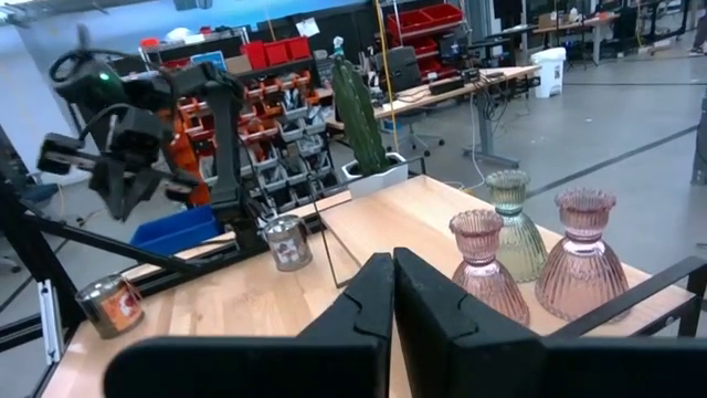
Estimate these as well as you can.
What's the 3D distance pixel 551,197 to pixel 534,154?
roughly 0.80 metres
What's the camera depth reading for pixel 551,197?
roughly 2.38 metres
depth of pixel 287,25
roughly 4.57 metres
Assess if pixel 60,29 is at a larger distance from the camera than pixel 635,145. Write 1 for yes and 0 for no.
1
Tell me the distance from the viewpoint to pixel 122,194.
roughly 0.45 metres
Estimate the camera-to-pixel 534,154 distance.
roughly 3.05 metres
